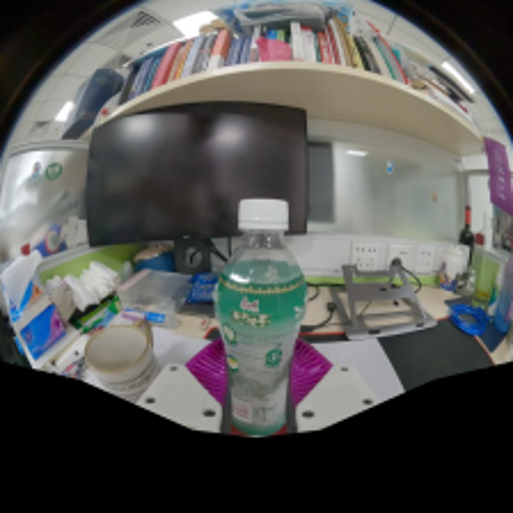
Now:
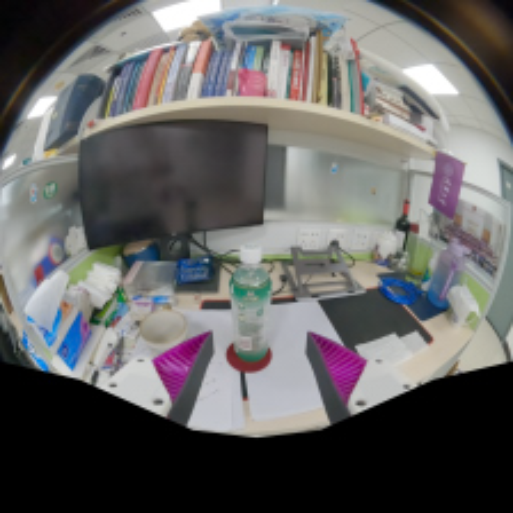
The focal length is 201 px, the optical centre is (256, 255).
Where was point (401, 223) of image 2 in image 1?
[465, 235]
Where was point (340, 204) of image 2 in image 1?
[400, 214]
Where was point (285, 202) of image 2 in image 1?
[334, 209]
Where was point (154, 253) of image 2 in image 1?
[168, 262]
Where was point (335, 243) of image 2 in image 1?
[397, 262]
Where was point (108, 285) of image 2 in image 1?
[98, 287]
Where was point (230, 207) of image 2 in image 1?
hidden
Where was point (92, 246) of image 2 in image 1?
[94, 242]
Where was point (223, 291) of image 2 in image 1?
hidden
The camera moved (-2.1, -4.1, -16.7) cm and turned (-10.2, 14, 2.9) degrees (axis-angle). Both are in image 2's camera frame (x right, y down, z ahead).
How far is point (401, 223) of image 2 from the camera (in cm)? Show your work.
Same point in image 1: (465, 235)
Lens distortion: too large to triangulate
Depth ≈ 65.7 cm
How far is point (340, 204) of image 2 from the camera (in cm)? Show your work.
Same point in image 1: (400, 214)
Lens distortion: too large to triangulate
Depth ≈ 70.4 cm
